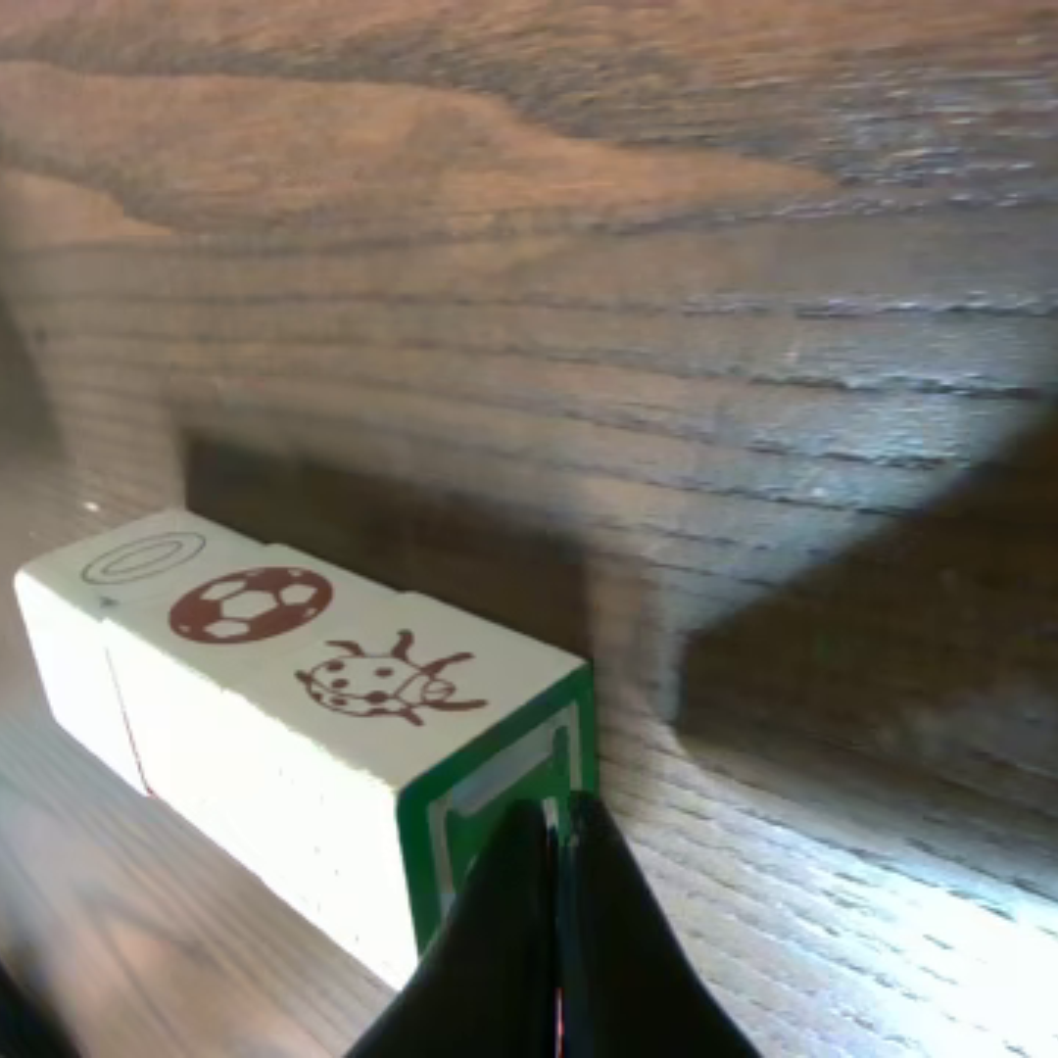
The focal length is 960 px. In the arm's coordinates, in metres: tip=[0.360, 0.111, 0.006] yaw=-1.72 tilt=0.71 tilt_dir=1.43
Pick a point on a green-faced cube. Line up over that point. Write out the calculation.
Green-faced cube: at (342, 718)
Going straight down, the gripper lands at: (647, 778)
Offset right in the image ≈ -0.024 m
Offset up in the image ≈ 0.010 m
Image right, in the arm's axes = (cos(yaw), sin(yaw)) = (cos(-1.72), sin(-1.72)) = (-0.149, -0.989)
Image up, in the arm's axes = (-sin(yaw), cos(yaw)) = (0.989, -0.149)
Move = offset right * image right + offset up * image up = -0.024 * (-0.149, -0.989) + 0.010 * (0.989, -0.149) = (0.013, 0.022) m
New position = tip + move = (0.360, 0.111) + (0.013, 0.022) = (0.373, 0.133) m
Length of the move = sqrt(0.013^2 + 0.022^2) = 0.026 m
Lined up before moving (within 0.02 m)? 0.026 >= 0.02, so no
